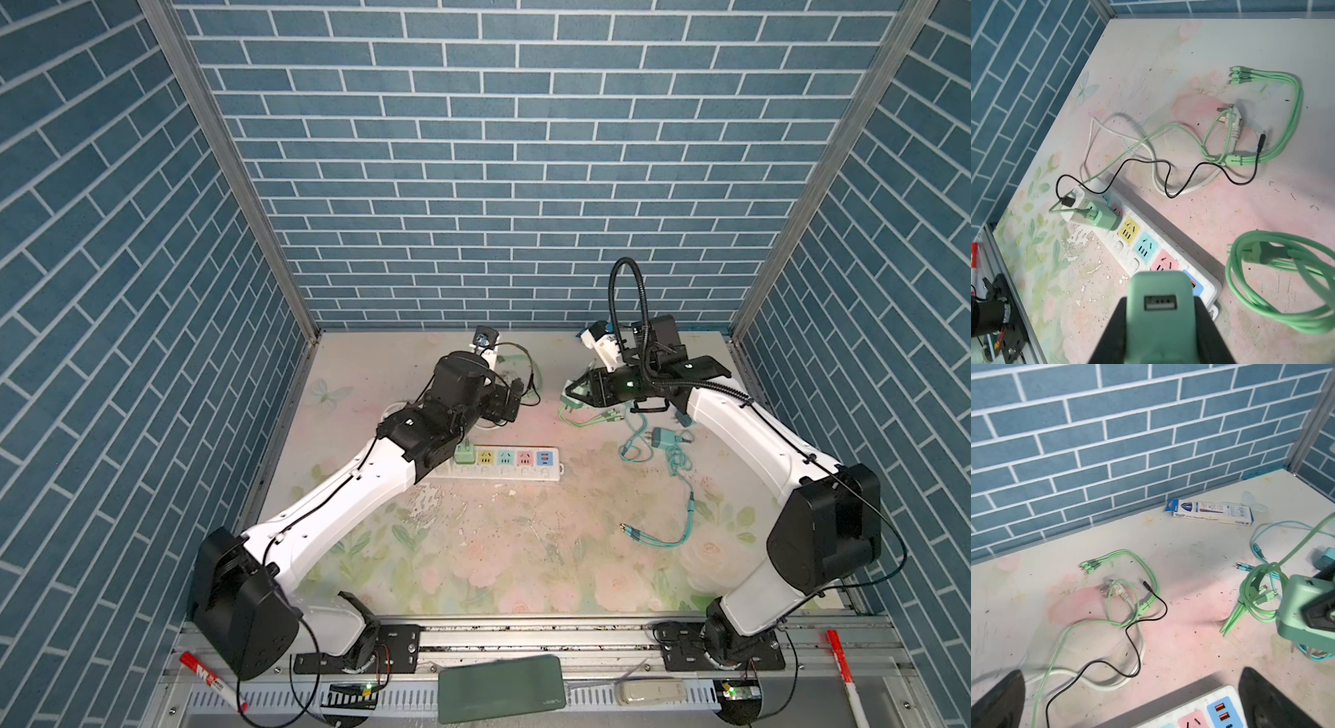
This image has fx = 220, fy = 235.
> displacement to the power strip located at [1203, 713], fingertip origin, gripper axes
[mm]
100 to the right; 215 down; 103 forward
